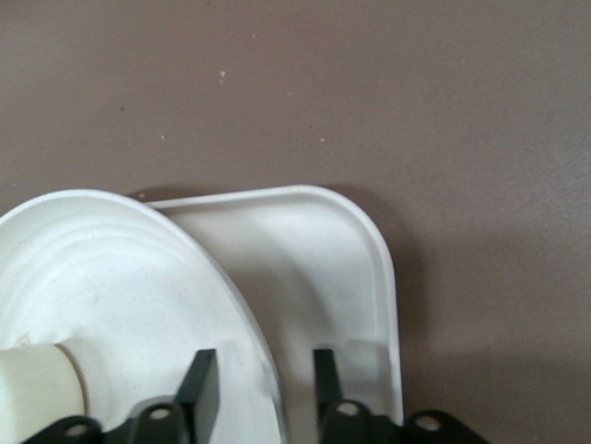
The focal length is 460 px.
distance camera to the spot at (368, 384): 16.2 cm.
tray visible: Yes.
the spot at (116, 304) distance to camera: 20.1 cm.
